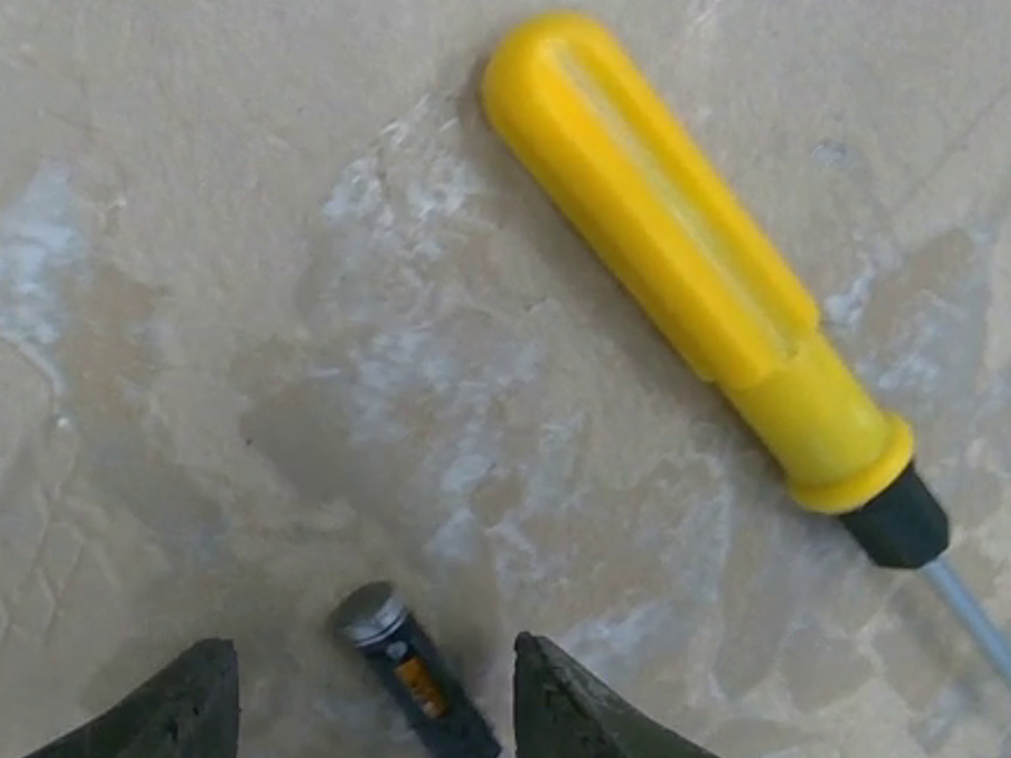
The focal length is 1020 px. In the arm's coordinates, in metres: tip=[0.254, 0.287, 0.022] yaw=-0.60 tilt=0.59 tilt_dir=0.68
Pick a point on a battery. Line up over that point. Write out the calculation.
Battery: pixel (422, 707)
Where the gripper would land: (371, 656)
Error right in the image ≈ 0.008 m
Error up in the image ≈ -0.008 m
Image right, in the arm's axes = (cos(yaw), sin(yaw)) = (cos(-0.60), sin(-0.60)) = (0.825, -0.565)
Image up, in the arm's axes = (-sin(yaw), cos(yaw)) = (0.565, 0.825)
Move = error right * image right + error up * image up = 0.008 * (0.825, -0.565) + (-0.008) * (0.565, 0.825) = (0.002, -0.011) m
Goal = tip + move = (0.254, 0.287) + (0.002, -0.011) = (0.256, 0.276) m
Distance to move = sqrt(0.002^2 + (-0.011)^2) = 0.011 m
Already lined up (within 0.02 m)? 0.011 < 0.02, so yes
